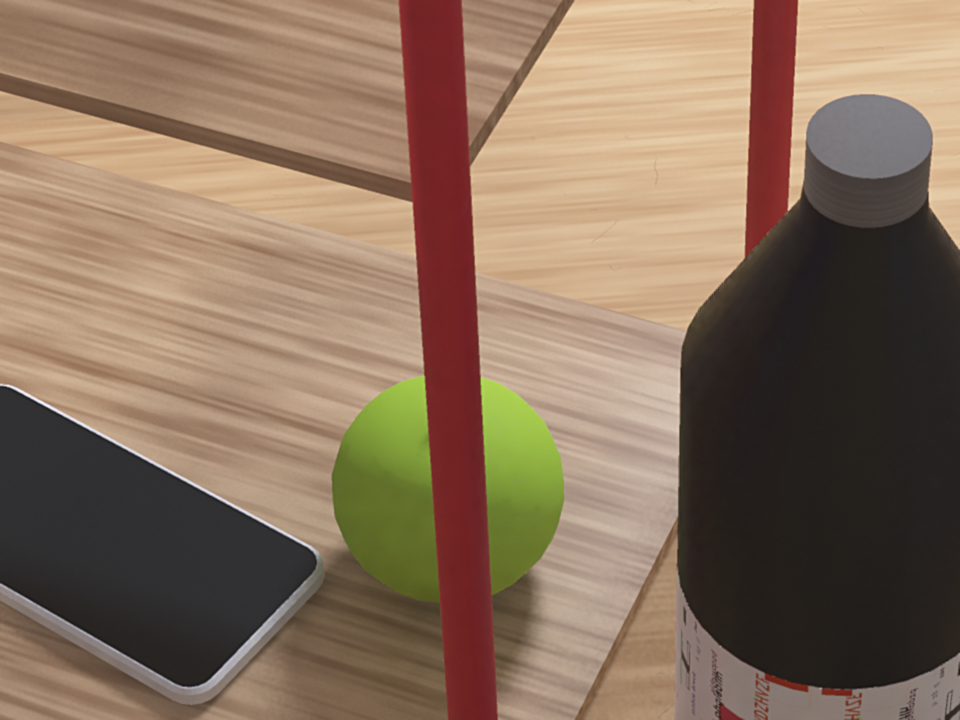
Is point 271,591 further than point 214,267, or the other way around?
point 214,267

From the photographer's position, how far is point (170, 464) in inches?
42.84

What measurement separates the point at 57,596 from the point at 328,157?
32.7 centimetres

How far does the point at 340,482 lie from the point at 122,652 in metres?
0.091

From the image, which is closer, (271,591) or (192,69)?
(192,69)

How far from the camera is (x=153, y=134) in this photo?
3.998ft

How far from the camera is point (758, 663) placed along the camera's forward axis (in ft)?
2.710

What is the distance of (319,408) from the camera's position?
3.623ft

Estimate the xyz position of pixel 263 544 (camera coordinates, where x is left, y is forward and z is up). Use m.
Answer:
(0.073, 1.050, -0.062)

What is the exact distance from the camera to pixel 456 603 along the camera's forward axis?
845 mm

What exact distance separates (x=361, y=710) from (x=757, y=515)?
0.854 feet

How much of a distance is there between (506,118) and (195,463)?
0.214 m

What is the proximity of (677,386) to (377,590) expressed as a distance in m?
0.138

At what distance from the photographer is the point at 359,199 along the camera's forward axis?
1.188 m

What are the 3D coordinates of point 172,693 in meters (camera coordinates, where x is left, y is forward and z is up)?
(0.100, 1.011, -0.108)

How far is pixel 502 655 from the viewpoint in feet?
3.359

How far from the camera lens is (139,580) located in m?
1.041

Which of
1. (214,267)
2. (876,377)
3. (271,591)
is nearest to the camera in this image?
(876,377)

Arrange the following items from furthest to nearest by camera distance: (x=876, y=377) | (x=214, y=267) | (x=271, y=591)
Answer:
(x=214, y=267), (x=271, y=591), (x=876, y=377)

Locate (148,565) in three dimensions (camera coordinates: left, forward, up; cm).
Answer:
(11.1, 104.5, -6.9)

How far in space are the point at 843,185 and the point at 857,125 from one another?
0.018 m

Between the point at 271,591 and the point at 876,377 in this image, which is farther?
the point at 271,591

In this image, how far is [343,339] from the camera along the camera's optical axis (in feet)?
3.700
